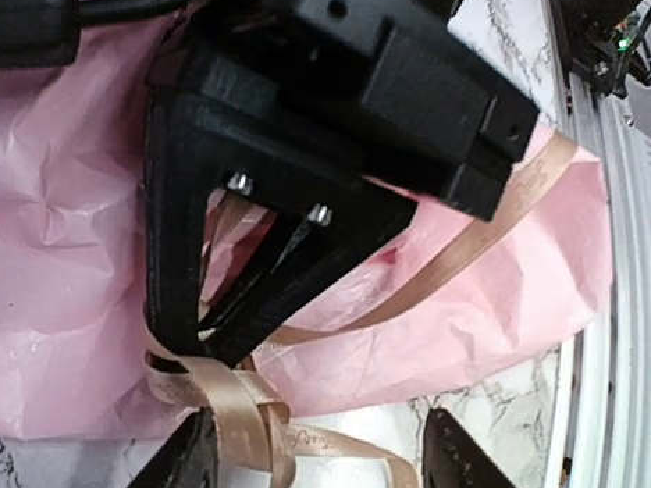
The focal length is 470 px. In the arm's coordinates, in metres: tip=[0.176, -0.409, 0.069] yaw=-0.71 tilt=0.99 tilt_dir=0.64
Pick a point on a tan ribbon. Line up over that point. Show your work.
Tan ribbon: at (258, 437)
Spot straight below the gripper: (281, 433)
Offset right in the picture ≈ -0.009 m
Offset up in the picture ≈ -0.001 m
Picture right, in the arm's axes = (cos(yaw), sin(yaw)) = (cos(-0.71), sin(-0.71)) = (0.758, -0.652)
Picture up, in the arm's axes = (-sin(yaw), cos(yaw)) = (0.652, 0.758)
Move = offset right · picture right + offset up · picture up = -0.009 · (0.758, -0.652) + (-0.001) · (0.652, 0.758) = (-0.007, 0.005) m
New position = tip + move = (0.176, -0.409) + (-0.007, 0.005) = (0.169, -0.404) m
Length of the move = √((-0.007)² + 0.005²) = 0.009 m
Lined up already (within 0.02 m)? 0.009 < 0.02, so yes
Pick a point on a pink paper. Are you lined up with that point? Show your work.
Pink paper: at (2, 210)
Spot straight below the gripper: (281, 433)
Offset right in the picture ≈ -0.080 m
Offset up in the picture ≈ 0.044 m
Picture right, in the arm's axes = (cos(yaw), sin(yaw)) = (cos(-0.71), sin(-0.71)) = (0.758, -0.652)
Picture up, in the arm's axes = (-sin(yaw), cos(yaw)) = (0.652, 0.758)
Move = offset right · picture right + offset up · picture up = -0.080 · (0.758, -0.652) + 0.044 · (0.652, 0.758) = (-0.032, 0.086) m
New position = tip + move = (0.176, -0.409) + (-0.032, 0.086) = (0.144, -0.323) m
Length of the move = √((-0.032)² + 0.086²) = 0.092 m
Lined up (within 0.02 m)? 0.092 ≥ 0.02, so no
